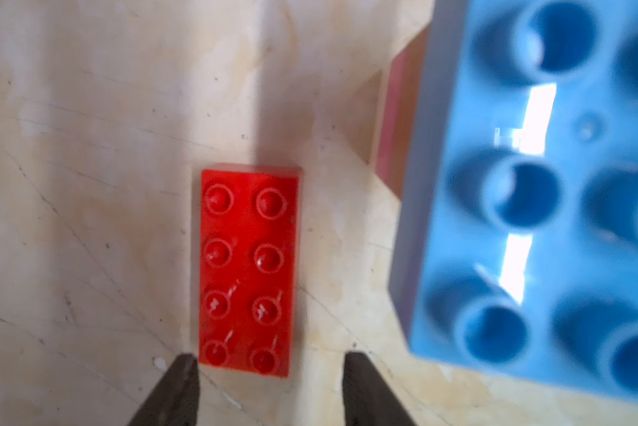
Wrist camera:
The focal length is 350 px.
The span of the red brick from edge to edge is 3 cm.
